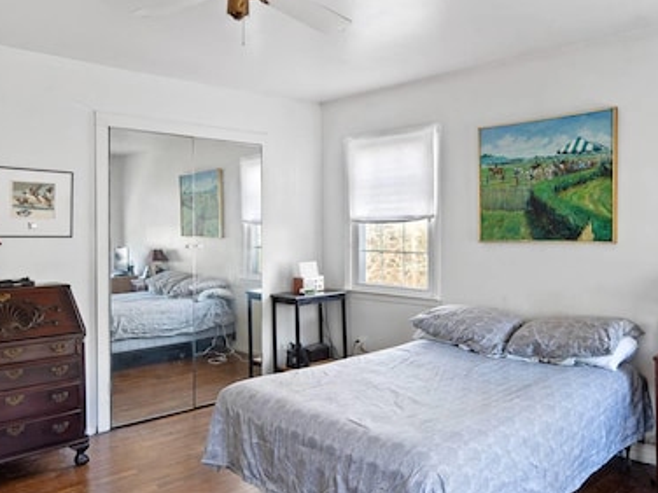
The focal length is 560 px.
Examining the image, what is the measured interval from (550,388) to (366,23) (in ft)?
7.19

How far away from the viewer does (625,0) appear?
9.15ft

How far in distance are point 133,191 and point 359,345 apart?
2.26 metres

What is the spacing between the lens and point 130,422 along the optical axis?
418 centimetres

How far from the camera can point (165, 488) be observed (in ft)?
10.2

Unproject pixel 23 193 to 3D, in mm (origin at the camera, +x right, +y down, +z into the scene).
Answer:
(-1958, -341, 3773)

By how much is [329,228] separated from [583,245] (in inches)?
95.4

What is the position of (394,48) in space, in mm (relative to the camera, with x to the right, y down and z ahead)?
(429, -1268, 3601)

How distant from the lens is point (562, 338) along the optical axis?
10.2 feet

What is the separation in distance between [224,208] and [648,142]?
10.1 ft

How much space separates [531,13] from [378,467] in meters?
2.45

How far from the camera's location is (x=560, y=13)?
9.75ft

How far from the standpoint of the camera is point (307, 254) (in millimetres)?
5259

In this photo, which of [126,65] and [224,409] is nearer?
[224,409]

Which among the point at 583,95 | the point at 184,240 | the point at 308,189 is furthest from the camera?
the point at 308,189

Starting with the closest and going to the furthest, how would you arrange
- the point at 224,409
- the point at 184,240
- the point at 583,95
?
the point at 224,409, the point at 583,95, the point at 184,240

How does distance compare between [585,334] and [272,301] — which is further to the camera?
[272,301]

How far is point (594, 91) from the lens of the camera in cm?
343

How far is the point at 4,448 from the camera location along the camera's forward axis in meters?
3.22

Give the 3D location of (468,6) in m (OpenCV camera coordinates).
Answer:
(0.73, -1.25, 2.90)

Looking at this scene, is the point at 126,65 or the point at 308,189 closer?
the point at 126,65

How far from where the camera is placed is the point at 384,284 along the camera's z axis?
4.83 meters

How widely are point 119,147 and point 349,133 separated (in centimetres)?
194
